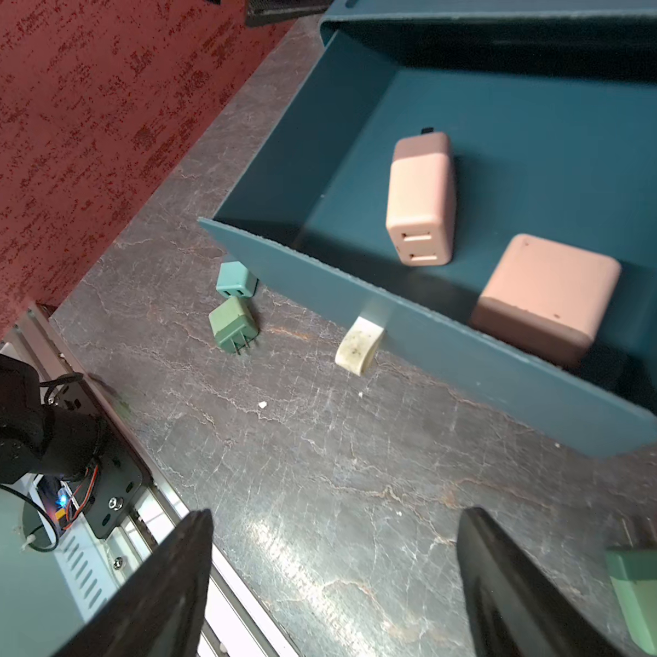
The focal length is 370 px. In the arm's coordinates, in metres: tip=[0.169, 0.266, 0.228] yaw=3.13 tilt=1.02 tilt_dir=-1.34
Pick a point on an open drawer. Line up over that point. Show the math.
Open drawer: at (447, 340)
Going straight down, the gripper lands at: (438, 542)
Gap right in the picture ≈ 0.035 m
Gap up in the picture ≈ 0.051 m
Picture right, in the arm's axes = (cos(yaw), sin(yaw)) = (cos(3.13), sin(3.13)) = (-1.000, 0.012)
Picture up, in the arm's axes = (-sin(yaw), cos(yaw)) = (-0.012, -1.000)
Move = gap right × picture right + gap up × picture up = 0.035 × (-1.000, 0.012) + 0.051 × (-0.012, -1.000) = (-0.036, -0.051) m
Goal = tip + move = (0.169, 0.266) + (-0.036, -0.051) = (0.133, 0.215) m
Length of the move = √((-0.036)² + (-0.051)²) = 0.062 m
Already lined up (within 0.02 m)? 0.062 ≥ 0.02, so no
